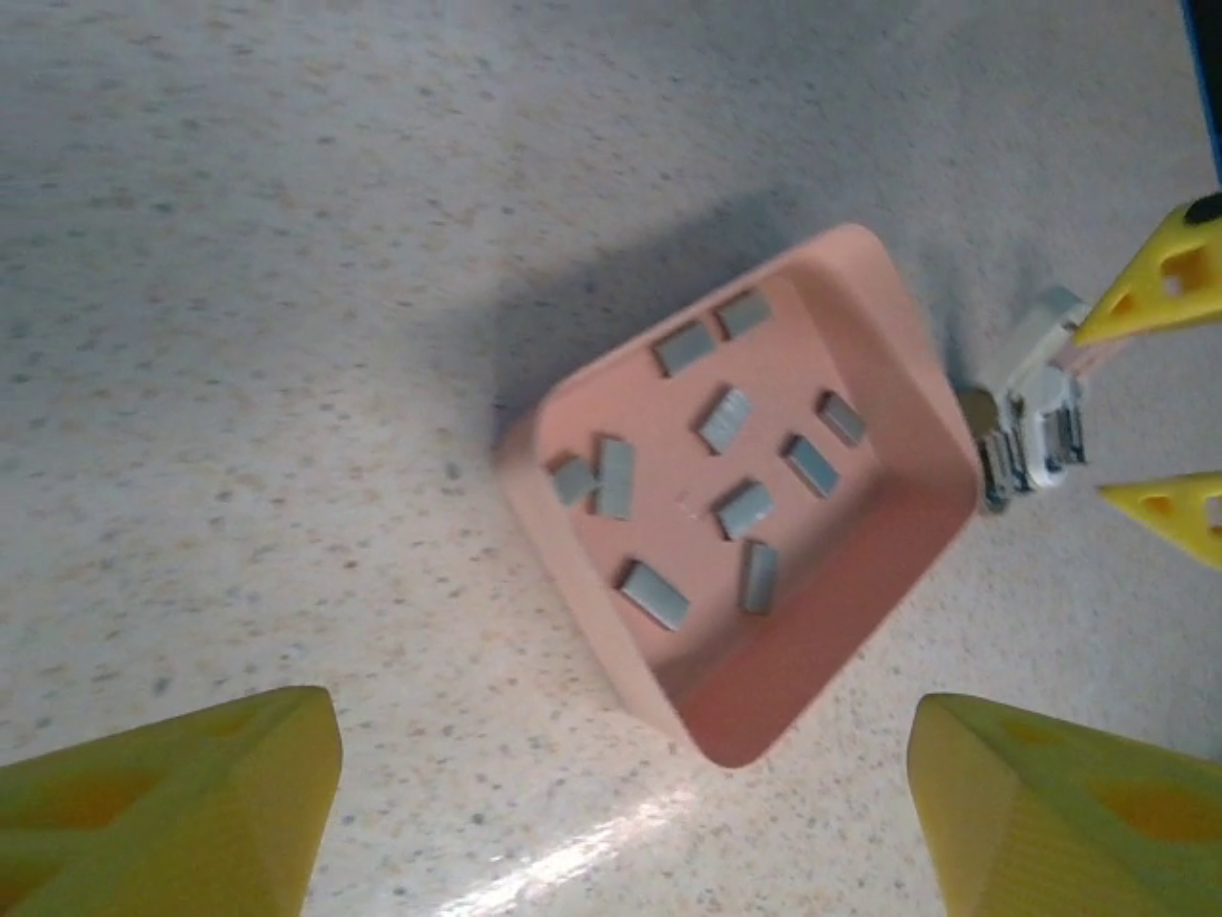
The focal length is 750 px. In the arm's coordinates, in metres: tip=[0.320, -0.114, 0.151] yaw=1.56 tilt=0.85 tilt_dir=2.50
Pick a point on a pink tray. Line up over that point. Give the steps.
Pink tray: at (722, 682)
Spot straight below the gripper: (349, 653)
Gap right in the image ~ 0.131 m
Gap up in the image ~ -0.016 m
Image right, in the arm's axes = (cos(yaw), sin(yaw)) = (cos(1.56), sin(1.56)) = (0.011, 1.000)
Image up, in the arm's axes = (-sin(yaw), cos(yaw)) = (-1.000, 0.011)
Move = gap right * image right + gap up * image up = 0.131 * (0.011, 1.000) + (-0.016) * (-1.000, 0.011) = (0.017, 0.131) m
New position = tip + move = (0.320, -0.114) + (0.017, 0.131) = (0.337, 0.017) m
Length of the move = sqrt(0.017**2 + 0.131**2) = 0.132 m
Already lined up (within 0.02 m)? 0.132 >= 0.02, so no
